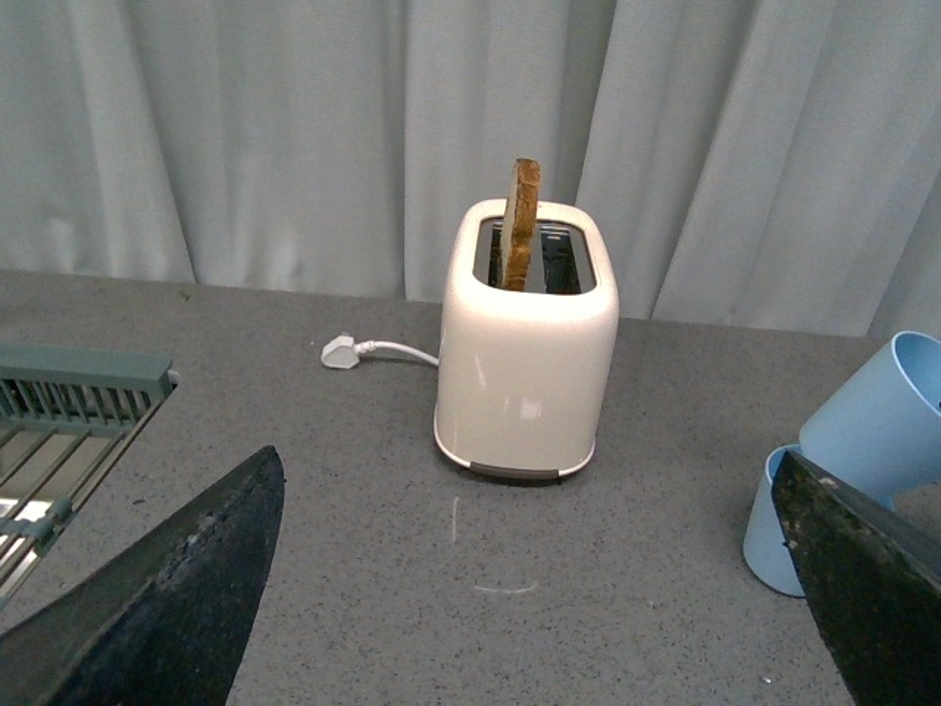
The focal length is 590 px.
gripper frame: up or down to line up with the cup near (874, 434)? down
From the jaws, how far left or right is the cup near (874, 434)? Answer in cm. right: 22.2 cm
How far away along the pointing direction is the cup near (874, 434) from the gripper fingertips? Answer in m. ~0.189 m
